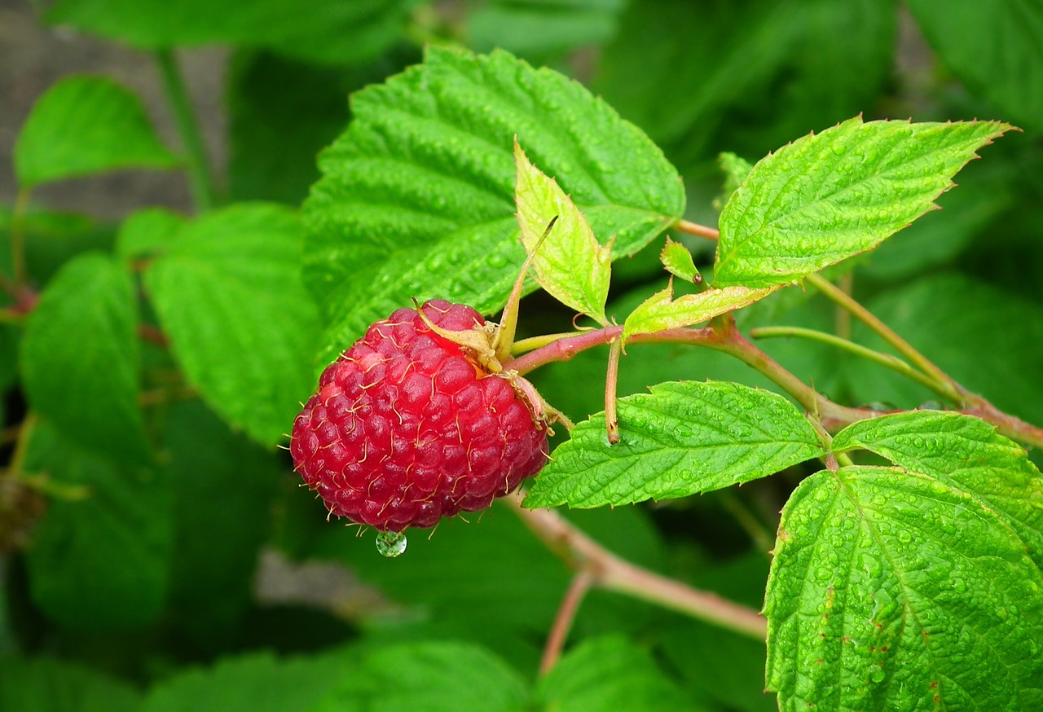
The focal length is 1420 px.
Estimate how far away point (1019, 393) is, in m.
0.175
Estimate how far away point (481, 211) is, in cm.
13.3
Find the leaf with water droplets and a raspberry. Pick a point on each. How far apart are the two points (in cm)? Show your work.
Leaf with water droplets: at (465, 185), depth ~ 13.5 cm
Raspberry: at (415, 427), depth ~ 11.0 cm
Offset in the image plane ~ 2.2 cm
Depth offset = 13.5 - 11.0 = 2.5 cm
Straight-line distance = sqrt(offset in the image plane**2 + depth offset**2) = sqrt(2.2**2 + 2.5**2) = 3.3 cm
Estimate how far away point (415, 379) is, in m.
0.110
